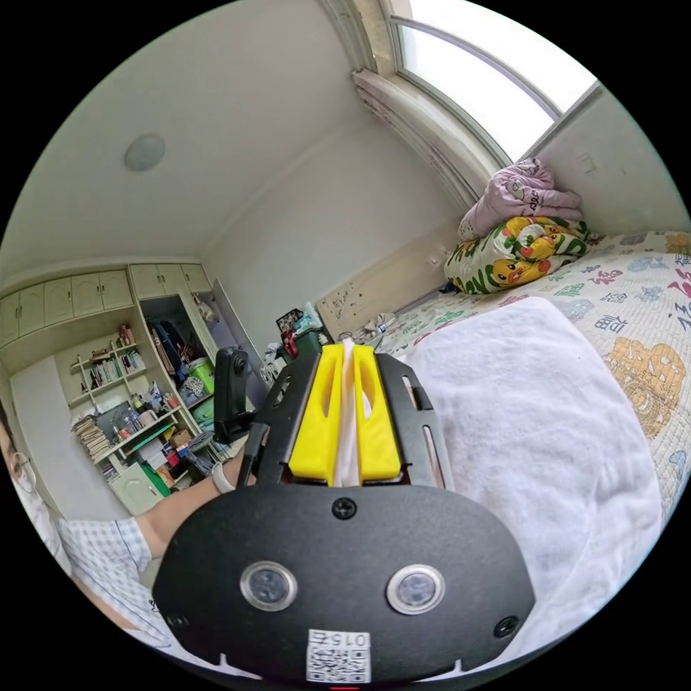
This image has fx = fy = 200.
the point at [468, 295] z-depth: 1.5 meters
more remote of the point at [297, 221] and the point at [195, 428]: the point at [297, 221]
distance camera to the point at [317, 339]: 3.1 meters
